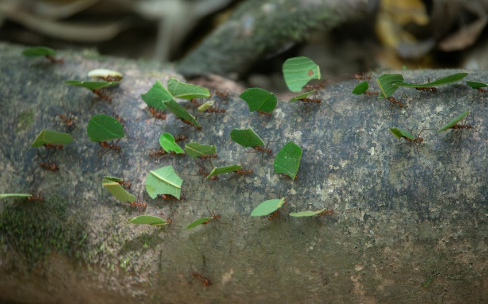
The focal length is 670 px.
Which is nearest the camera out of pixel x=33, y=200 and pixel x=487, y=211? pixel x=487, y=211
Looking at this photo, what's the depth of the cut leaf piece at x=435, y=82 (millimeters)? roughly 256 millimeters
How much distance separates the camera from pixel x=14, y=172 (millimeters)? roughly 287 millimeters
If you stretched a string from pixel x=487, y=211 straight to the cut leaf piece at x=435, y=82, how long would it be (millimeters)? roughly 52 millimeters
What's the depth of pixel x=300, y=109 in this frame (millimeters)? roughly 271 millimeters
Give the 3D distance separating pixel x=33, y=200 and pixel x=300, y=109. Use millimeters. roughly 118 millimeters
